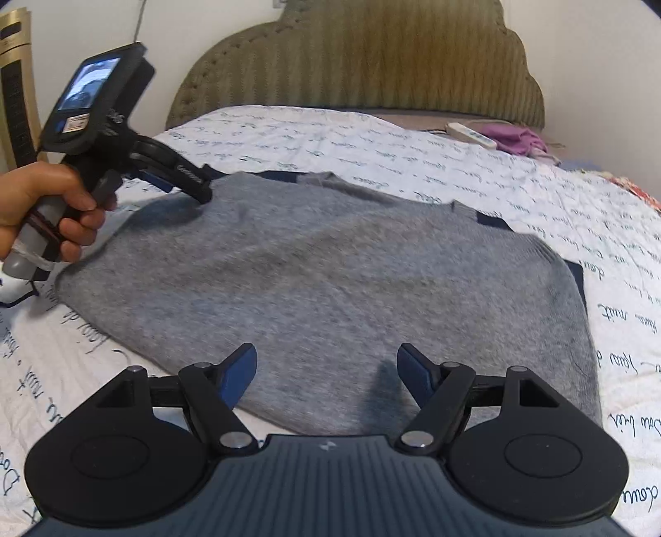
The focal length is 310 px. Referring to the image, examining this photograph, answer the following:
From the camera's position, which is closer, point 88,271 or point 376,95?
point 88,271

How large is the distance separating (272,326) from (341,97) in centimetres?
99.5

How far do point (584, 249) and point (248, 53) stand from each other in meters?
0.953

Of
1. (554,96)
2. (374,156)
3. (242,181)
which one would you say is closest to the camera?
(242,181)

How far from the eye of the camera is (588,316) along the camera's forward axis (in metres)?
0.202

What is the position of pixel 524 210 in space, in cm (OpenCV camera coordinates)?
(26.8, -9.1, 35.2)

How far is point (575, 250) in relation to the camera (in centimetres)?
28.1

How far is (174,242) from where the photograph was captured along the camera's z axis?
244 mm

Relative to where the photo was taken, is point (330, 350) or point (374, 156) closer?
point (330, 350)

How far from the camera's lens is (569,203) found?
39.6 centimetres

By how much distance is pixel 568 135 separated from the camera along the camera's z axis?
133.7cm

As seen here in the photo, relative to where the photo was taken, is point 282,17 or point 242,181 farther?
point 282,17

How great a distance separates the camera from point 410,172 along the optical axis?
0.405 m

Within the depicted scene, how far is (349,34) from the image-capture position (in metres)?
0.794

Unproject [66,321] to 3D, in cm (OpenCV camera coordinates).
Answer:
(-20.1, 3.5, 17.4)

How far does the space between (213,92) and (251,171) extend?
0.609 meters

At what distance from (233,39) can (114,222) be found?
77.7 centimetres

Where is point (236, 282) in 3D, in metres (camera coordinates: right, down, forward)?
(-0.063, 0.004, 0.212)

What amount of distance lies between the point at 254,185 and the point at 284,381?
230 millimetres

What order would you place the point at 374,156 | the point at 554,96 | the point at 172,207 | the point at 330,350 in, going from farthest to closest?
the point at 554,96, the point at 374,156, the point at 172,207, the point at 330,350

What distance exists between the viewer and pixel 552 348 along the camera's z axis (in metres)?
0.165

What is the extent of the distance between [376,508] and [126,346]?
18.5cm

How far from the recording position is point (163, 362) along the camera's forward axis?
0.156 m
